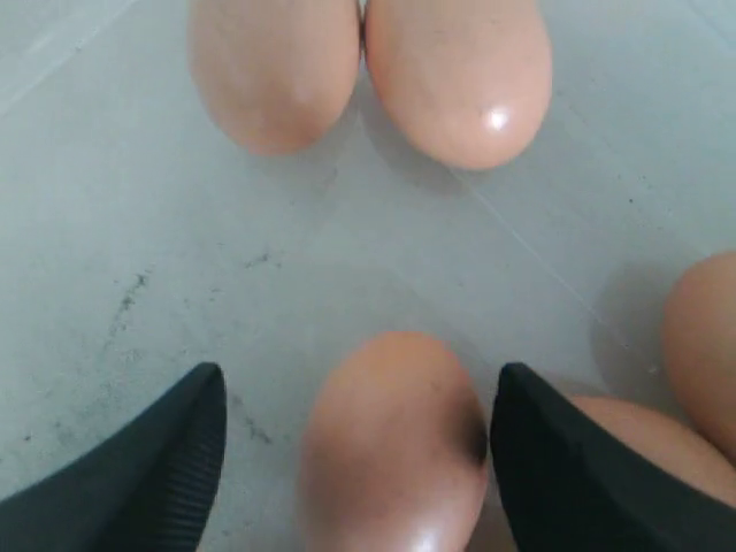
If you measured from the camera, would the egg seen at column 397, row 438 or the spot at column 281, row 445 be closer? Reply in plain English. The egg seen at column 397, row 438, by the look of it.
Between the spot at column 94, row 452 and the spot at column 136, row 132, which is nearer the lens? Reply in plain English. the spot at column 94, row 452
Roughly how far is the spot at column 94, row 452 from the egg seen at column 397, row 438 in the actual scene (centimeters)? Roughly is fine. Reply in plain English. Looks like 5 cm.
The spot at column 115, row 60 closer than 26 cm to the lens? Yep
is the spot at column 252, row 459 closer than 8 cm to the camera Nope
Let me check the distance from the spot at column 194, row 359 to the spot at column 281, row 445. [centimeters] Roughly is fine. Reply in plain English. Just about 3 cm.
Let me check the distance from the spot at column 115, row 60 to the spot at column 82, row 278. [centimeters] Roughly is fine. Reply in plain English. Approximately 7 cm.
